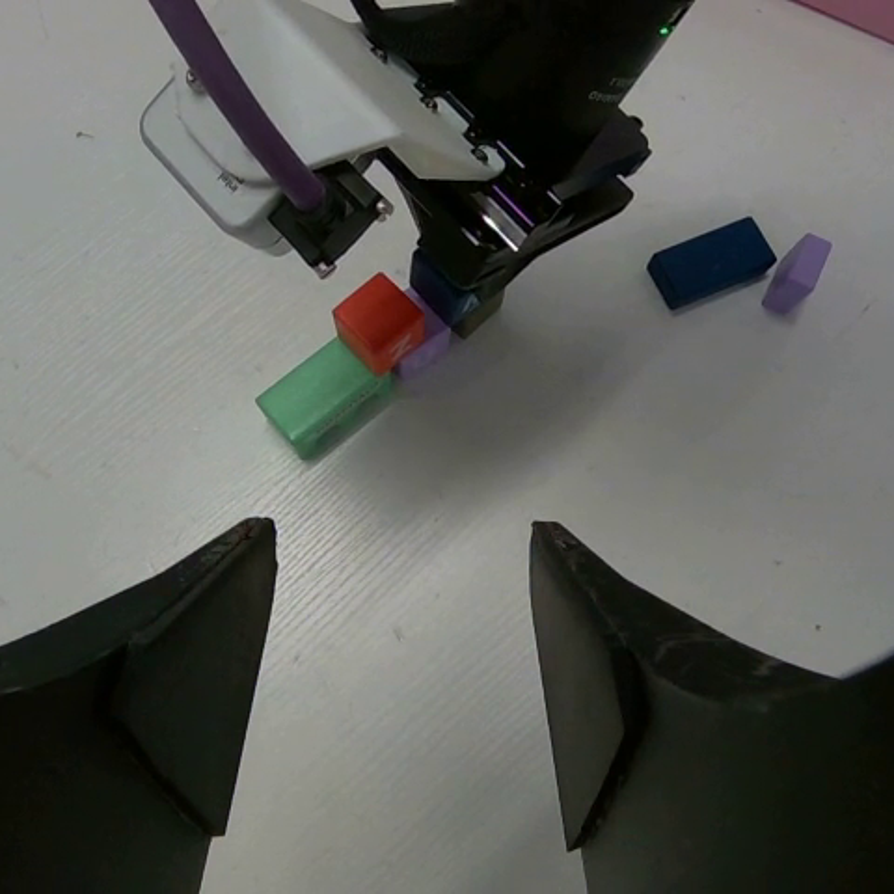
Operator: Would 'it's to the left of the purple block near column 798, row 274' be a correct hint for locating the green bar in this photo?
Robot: yes
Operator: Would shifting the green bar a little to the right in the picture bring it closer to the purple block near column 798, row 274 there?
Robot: yes
